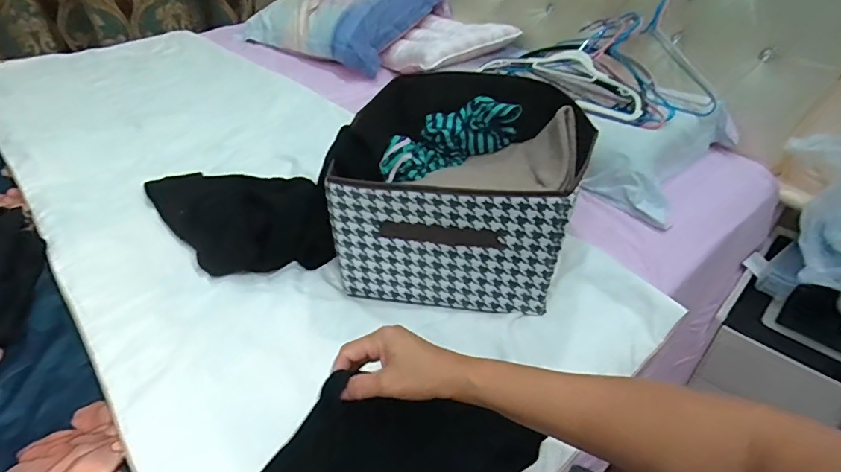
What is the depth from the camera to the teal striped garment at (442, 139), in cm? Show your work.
Opposite edges: (379, 162), (522, 112)
True span parallel to the image plane ≈ 29.0 cm
Span in pixels = √((522 - 379)² + (162 - 112)²) = 151 px
Focal length ≈ 470 px
Depth = focal length × true span / span in pixels = 470 × 29.0 / 151 = 90.3 cm
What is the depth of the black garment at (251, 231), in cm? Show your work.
Opposite edges: (157, 212), (326, 201)
True span parallel to the image plane ≈ 28.4 cm
Span in pixels = √((326 - 157)² + (212 - 201)²) = 169 px
Depth = focal length × true span / span in pixels = 470 × 28.4 / 169 = 79.0 cm
